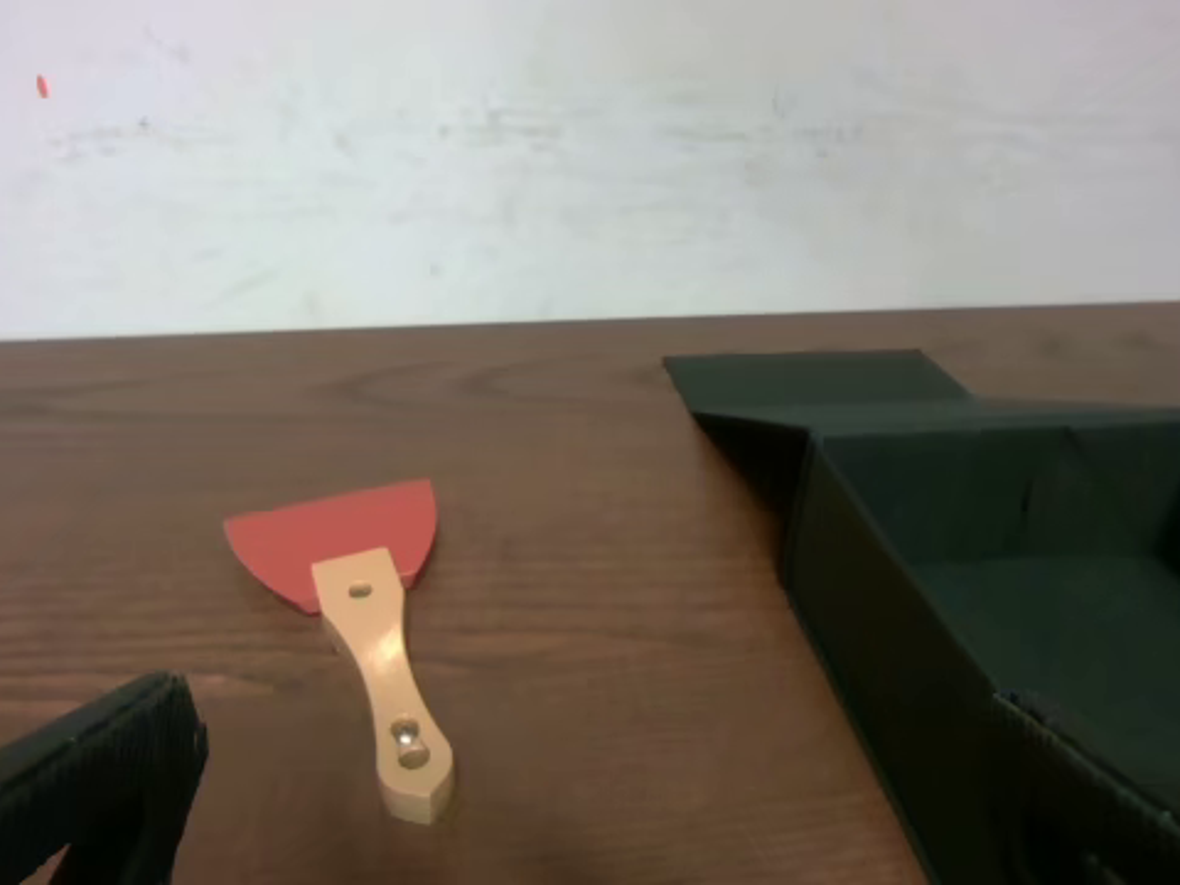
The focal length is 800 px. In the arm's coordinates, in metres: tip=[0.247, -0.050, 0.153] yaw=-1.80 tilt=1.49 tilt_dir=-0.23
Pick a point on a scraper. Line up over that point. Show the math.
Scraper: pixel (362, 618)
Spot straight below the gripper: below the image
Offset right in the image: about -0.086 m
Offset up in the image: about 0.176 m
Image right, in the arm's axes = (cos(yaw), sin(yaw)) = (cos(-1.80), sin(-1.80)) = (-0.227, -0.974)
Image up, in the arm's axes = (-sin(yaw), cos(yaw)) = (0.974, -0.227)
Move = offset right * image right + offset up * image up = -0.086 * (-0.227, -0.974) + 0.176 * (0.974, -0.227) = (0.191, 0.044) m
Target = tip + move = (0.247, -0.050) + (0.191, 0.044) = (0.438, -0.006) m
Distance to move = sqrt(0.191^2 + 0.044^2) = 0.196 m
Already lined up (within 0.02 m)? 0.196 >= 0.02, so no
